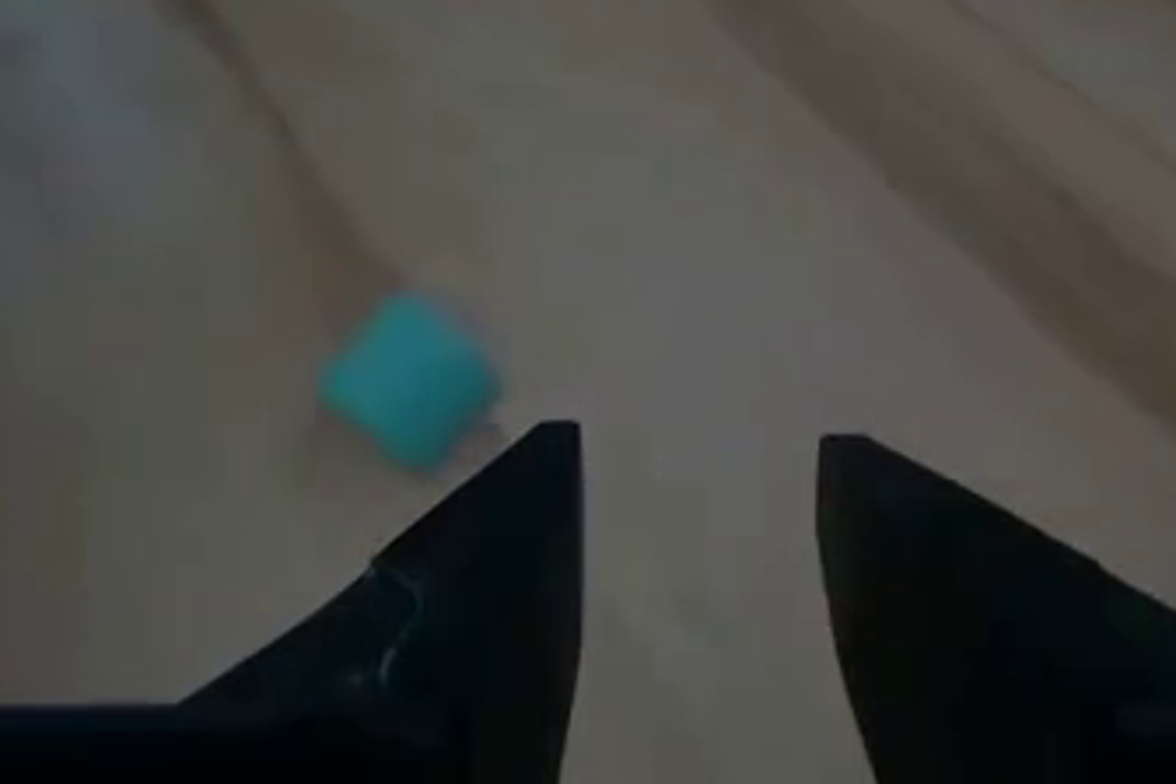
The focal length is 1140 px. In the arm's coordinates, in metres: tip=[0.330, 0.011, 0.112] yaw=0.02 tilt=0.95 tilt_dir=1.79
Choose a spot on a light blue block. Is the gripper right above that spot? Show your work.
Light blue block: pixel (411, 386)
Spot straight below the gripper: (844, 731)
Error right in the picture ≈ -0.087 m
Error up in the picture ≈ 0.075 m
Picture right, in the arm's axes = (cos(yaw), sin(yaw)) = (cos(0.02), sin(0.02)) = (1.000, 0.020)
Picture up, in the arm's axes = (-sin(yaw), cos(yaw)) = (-0.020, 1.000)
Move = error right * picture right + error up * picture up = -0.087 * (1.000, 0.020) + 0.075 * (-0.020, 1.000) = (-0.088, 0.073) m
Target = tip + move = (0.330, 0.011) + (-0.088, 0.073) = (0.242, 0.084) m
Distance to move = sqrt((-0.088)^2 + 0.073^2) = 0.114 m
Lined up (within 0.02 m)? 0.114 >= 0.02, so no
